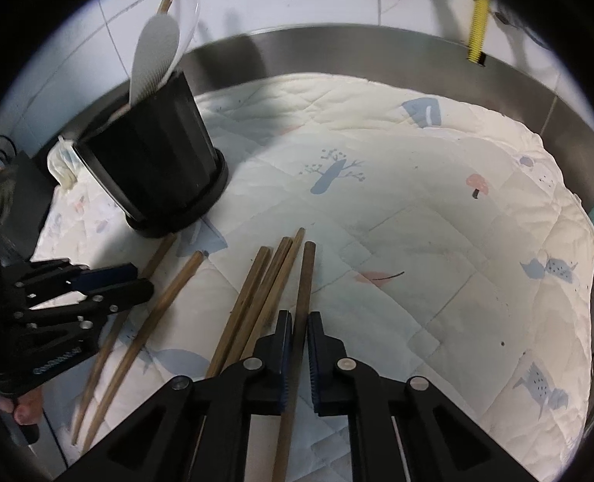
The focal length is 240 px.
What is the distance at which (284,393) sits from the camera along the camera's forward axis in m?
0.07

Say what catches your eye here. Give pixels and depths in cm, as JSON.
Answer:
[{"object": "cream quilted cloth", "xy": [430, 189], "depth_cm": 17.1}]

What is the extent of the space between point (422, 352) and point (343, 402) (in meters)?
0.08

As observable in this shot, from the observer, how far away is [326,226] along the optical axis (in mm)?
164

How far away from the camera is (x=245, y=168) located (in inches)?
8.27

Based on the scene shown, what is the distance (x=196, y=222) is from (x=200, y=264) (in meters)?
0.04

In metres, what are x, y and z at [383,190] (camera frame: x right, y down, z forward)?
(0.068, -0.040, 0.175)

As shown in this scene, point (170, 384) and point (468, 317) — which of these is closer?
point (170, 384)

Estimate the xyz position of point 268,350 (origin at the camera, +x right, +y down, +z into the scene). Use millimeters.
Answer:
(-12, 44, 87)

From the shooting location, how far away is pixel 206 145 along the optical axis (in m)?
0.17

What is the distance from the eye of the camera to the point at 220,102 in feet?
0.78

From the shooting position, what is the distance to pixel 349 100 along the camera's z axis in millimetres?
215

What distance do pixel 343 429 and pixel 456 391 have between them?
7.0 centimetres

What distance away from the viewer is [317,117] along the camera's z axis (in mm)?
231

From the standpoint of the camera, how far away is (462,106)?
0.19 metres

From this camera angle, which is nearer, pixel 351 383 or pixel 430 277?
pixel 351 383

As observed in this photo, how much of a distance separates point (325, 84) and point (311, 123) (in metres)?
0.05

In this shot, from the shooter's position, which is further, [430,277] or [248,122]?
[248,122]
